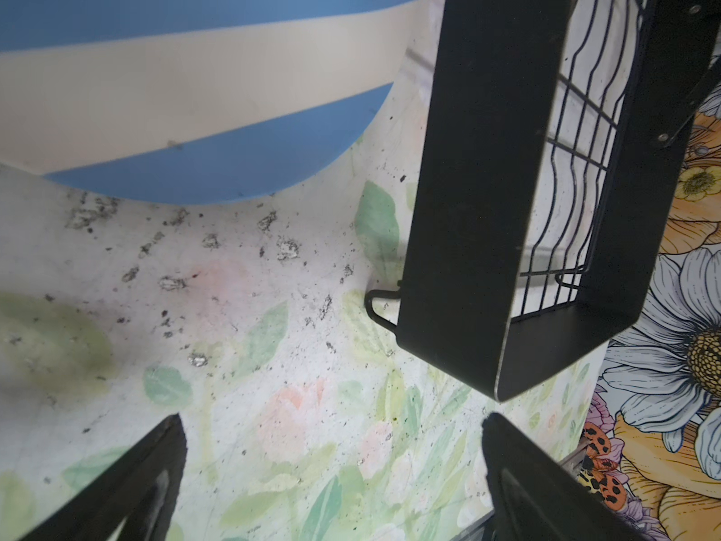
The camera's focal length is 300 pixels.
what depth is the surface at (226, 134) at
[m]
0.104 m or so.
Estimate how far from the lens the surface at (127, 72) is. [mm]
83 mm from the camera.
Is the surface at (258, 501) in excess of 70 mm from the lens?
yes
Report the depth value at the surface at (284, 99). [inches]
Maybe 4.5 in.
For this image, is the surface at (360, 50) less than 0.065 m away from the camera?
no
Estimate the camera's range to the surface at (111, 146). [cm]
Estimated at 8.3 cm.
